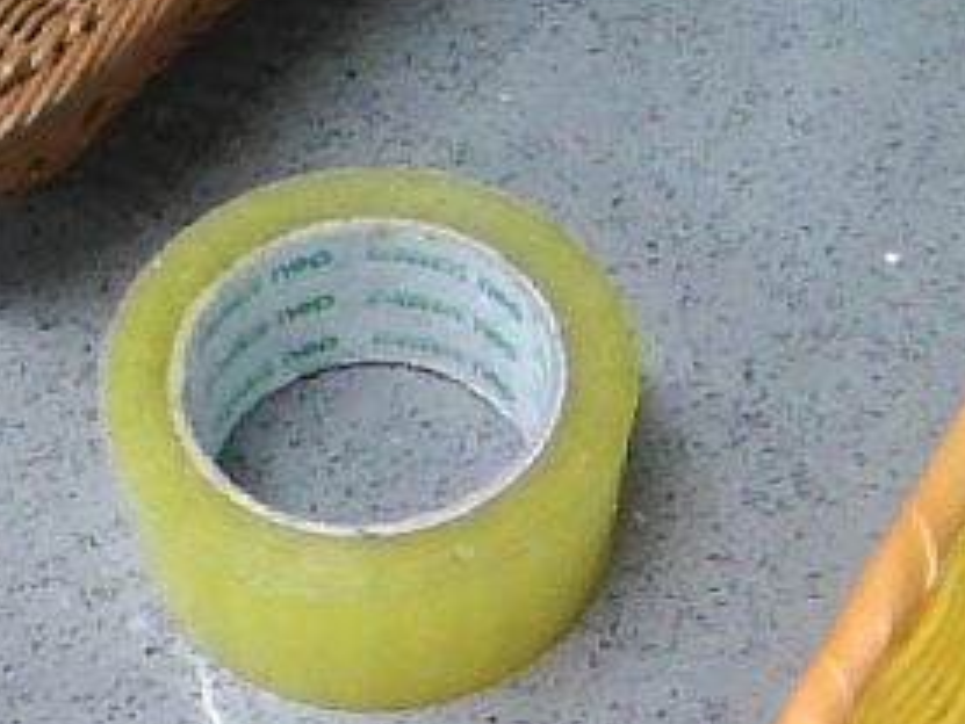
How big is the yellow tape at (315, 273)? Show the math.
Actual span ≈ 11.8 cm
Edge pixels: (372, 172), (372, 704)
Span in pixels = 704 - 172 = 532 px
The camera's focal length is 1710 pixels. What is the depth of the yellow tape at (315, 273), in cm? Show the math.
Distance from the camera = focal length · actual span / span in pixels = 1710 · 11.8 / 532 = 37.9 cm
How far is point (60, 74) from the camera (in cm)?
37.9
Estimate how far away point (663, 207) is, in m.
0.43
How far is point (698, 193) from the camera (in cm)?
43.0
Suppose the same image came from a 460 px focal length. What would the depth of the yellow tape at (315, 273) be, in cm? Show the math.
Distance from the camera = focal length · actual span / span in pixels = 460 · 11.8 / 532 = 10.2 cm
